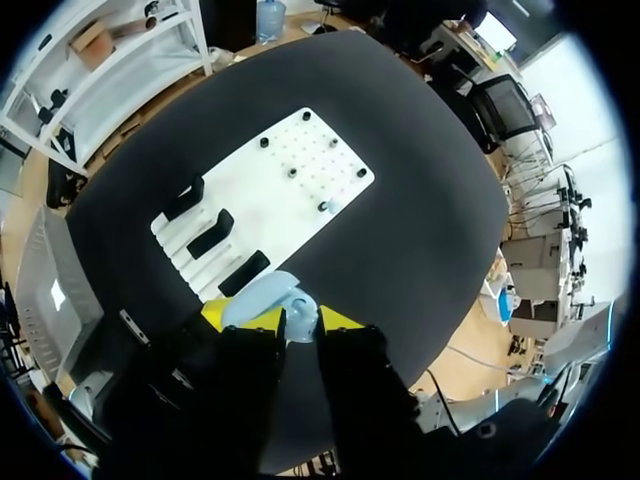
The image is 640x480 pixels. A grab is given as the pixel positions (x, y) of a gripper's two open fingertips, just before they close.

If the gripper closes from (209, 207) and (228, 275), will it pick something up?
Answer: No

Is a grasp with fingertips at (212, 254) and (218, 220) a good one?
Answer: No

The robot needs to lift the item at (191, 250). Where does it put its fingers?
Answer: [[205, 225], [226, 250]]

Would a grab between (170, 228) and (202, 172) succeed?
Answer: Yes

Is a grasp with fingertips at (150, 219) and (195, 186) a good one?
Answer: No

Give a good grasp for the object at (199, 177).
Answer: [[180, 190], [196, 213]]

